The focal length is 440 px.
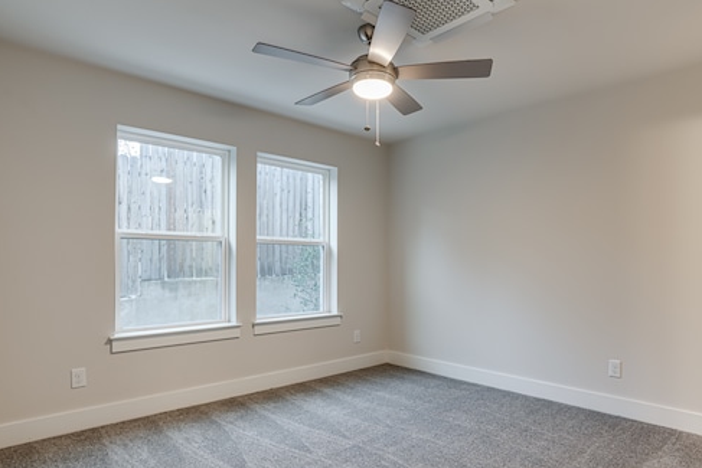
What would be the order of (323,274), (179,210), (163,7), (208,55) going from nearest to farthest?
(163,7) → (208,55) → (179,210) → (323,274)

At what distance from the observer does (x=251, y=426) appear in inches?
120

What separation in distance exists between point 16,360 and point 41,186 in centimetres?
110

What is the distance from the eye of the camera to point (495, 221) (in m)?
3.97

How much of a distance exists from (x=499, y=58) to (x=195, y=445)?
3116 mm

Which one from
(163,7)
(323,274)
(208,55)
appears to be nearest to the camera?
(163,7)

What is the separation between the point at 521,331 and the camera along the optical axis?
12.2 feet

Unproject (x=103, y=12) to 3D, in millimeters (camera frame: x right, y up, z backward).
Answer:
(-1314, 1178, -2544)

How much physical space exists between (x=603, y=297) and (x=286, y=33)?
288 cm

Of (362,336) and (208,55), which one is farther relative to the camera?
(362,336)

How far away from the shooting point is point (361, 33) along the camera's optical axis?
2492 mm

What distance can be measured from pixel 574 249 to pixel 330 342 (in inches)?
95.7

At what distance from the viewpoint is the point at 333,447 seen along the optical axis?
2.69 meters

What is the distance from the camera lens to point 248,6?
2428mm

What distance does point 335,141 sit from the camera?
15.1 ft

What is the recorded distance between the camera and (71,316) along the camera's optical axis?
306 cm

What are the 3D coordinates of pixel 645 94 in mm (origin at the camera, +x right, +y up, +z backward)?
(2111, 999, -3084)

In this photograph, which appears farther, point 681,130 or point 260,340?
point 260,340

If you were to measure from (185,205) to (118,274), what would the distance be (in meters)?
0.73

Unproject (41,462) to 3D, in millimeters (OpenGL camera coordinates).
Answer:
(-1727, -1289, -2547)

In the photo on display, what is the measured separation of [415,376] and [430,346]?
0.36 meters

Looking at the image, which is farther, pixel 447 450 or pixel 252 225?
pixel 252 225

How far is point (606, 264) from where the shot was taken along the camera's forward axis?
3.23 meters
